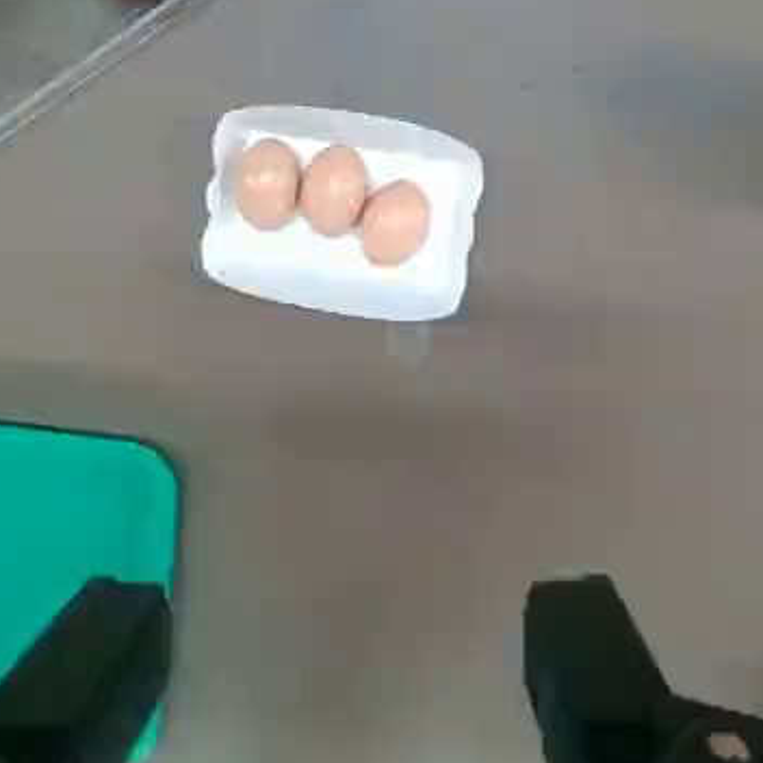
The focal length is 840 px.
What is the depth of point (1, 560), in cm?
61.8
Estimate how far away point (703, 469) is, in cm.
61.4
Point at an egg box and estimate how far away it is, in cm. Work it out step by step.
Position in the image: (291, 265)
Edges: (206, 190), (474, 234)
Apparent size = √((474 − 206)² + (234 − 190)²) = 272 px
Real size ≈ 17.7 cm
Distance from the camera = focal length × real size ÷ apparent size = 840 × 17.7 ÷ 272 = 54.7 cm
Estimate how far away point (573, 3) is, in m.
0.540
